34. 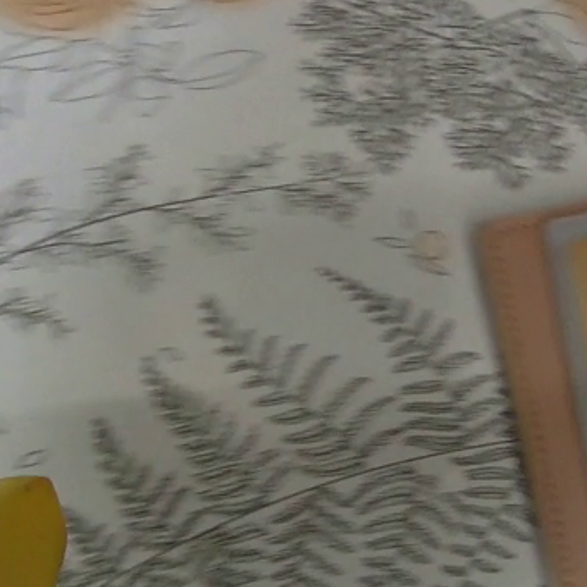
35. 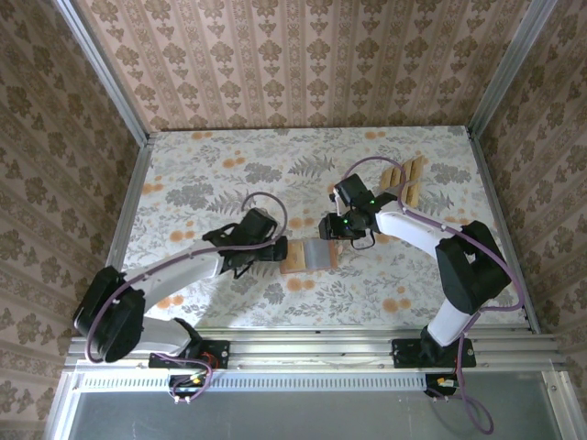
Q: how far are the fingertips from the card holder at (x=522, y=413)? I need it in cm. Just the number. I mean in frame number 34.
7.7

